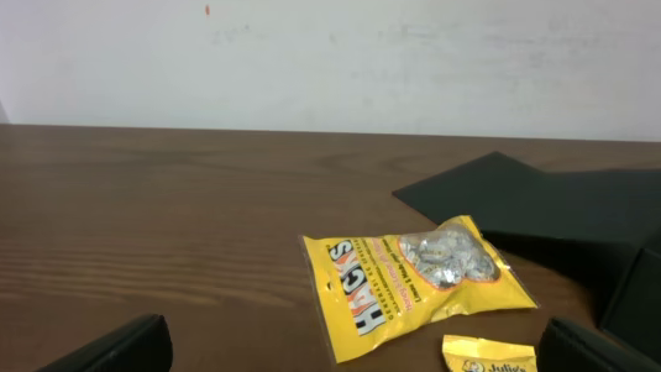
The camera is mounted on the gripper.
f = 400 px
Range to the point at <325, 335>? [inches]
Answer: 12 in.
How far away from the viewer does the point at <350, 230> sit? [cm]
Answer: 41 cm.
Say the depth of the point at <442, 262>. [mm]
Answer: 312 mm.
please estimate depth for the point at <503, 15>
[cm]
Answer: 54 cm.
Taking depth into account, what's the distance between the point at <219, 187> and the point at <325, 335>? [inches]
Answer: 10 in.
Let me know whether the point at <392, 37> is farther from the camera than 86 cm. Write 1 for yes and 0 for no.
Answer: 0
